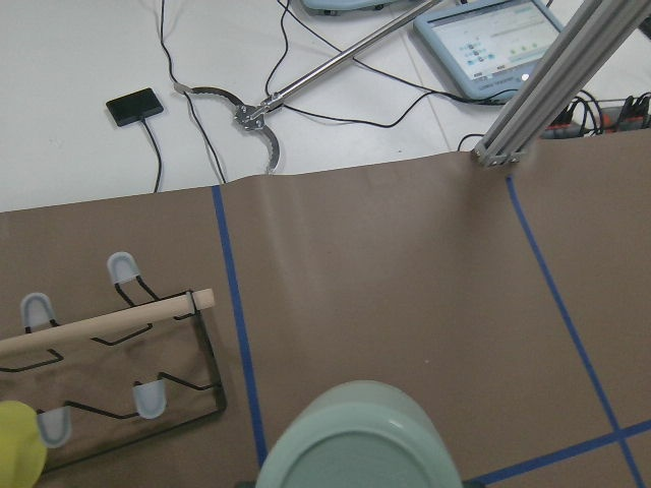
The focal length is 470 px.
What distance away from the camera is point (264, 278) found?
55.0 cm

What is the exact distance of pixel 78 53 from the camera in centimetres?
76.5

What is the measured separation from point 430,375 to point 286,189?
28.4 cm

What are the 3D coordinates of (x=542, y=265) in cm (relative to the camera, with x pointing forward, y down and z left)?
(62.1, 2.6, -28.6)

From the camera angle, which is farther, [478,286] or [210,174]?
[210,174]

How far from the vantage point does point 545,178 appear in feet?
2.236

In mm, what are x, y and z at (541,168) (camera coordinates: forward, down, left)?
(688, -113, -315)

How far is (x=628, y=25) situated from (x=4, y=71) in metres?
0.841

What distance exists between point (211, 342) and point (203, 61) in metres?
0.516

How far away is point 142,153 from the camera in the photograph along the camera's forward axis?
707 mm

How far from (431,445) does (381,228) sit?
44.0 centimetres

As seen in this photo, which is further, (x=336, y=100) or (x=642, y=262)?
(x=336, y=100)

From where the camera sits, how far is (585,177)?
69.6 cm

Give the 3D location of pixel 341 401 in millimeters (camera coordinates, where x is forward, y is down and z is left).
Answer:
(183, 60, -6)

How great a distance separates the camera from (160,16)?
2.715ft

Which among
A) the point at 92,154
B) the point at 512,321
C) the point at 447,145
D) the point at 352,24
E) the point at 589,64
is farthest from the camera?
the point at 352,24

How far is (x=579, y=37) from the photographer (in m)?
0.474

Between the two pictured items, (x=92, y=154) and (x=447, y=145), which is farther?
(x=447, y=145)

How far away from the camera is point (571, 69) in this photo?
509 mm

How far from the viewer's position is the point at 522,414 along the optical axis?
0.535m

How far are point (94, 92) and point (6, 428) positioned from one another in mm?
565

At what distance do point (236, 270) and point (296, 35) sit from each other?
1.716 ft

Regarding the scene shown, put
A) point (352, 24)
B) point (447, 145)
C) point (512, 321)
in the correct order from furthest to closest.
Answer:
point (352, 24) → point (447, 145) → point (512, 321)
